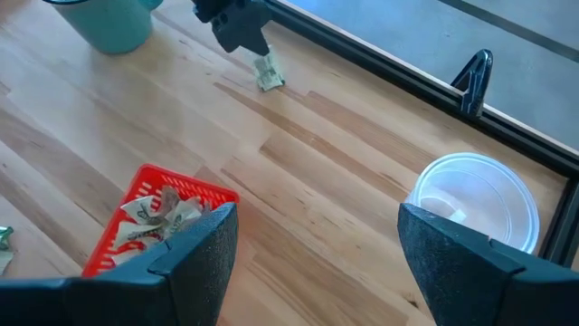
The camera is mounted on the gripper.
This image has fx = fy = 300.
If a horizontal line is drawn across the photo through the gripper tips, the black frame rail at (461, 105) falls above it.
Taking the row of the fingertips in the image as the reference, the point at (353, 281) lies below it.
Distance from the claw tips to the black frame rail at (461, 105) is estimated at 341 mm.
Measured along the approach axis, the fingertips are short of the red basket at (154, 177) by 196 mm.
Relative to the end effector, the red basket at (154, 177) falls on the left.
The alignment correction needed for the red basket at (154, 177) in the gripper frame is 164 mm to the left and 69 mm down.
